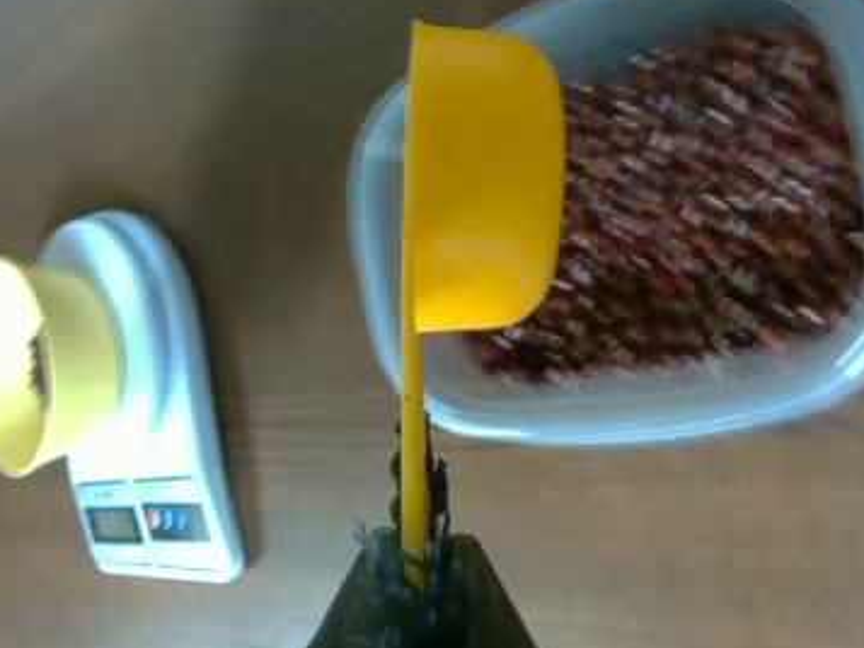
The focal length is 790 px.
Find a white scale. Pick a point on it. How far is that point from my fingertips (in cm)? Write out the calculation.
Where the fingertips would meet: at (434, 574), depth ≈ 9.5 cm
White scale: at (148, 479), depth ≈ 46.0 cm
Forward = object depth − fingertip depth = 46.0 − 9.5 = 36.5 cm
Right of the fingertips ≈ -16.9 cm
Down from the fingertips ≈ 7.9 cm
Total distance = √(forward² + right² + down²) = √(36.5² + (-16.9)² + 7.9²) = 41.0 cm
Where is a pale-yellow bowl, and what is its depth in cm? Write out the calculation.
Pixel: (47, 359)
Opposite edges: (17, 262), (57, 459)
Span in the image = √((57 − 17)² + (459 − 262)²) = 201 px
True span ≈ 10.7 cm
Depth = focal length × true span ÷ span in the image = 790 × 10.7 ÷ 201 = 42.1 cm
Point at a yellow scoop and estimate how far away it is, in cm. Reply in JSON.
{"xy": [482, 97], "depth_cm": 14.1}
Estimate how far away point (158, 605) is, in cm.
50.4
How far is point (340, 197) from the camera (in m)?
0.38
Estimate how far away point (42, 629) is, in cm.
61.6
